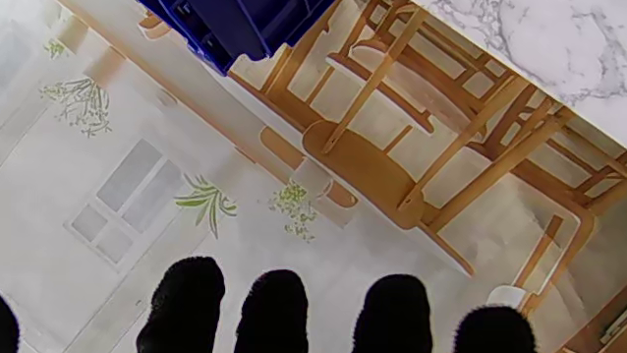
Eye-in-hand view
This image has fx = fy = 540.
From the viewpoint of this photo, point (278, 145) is 69.0 cm away.
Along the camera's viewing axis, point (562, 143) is 67.0 cm out.
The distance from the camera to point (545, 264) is 67.8 cm.
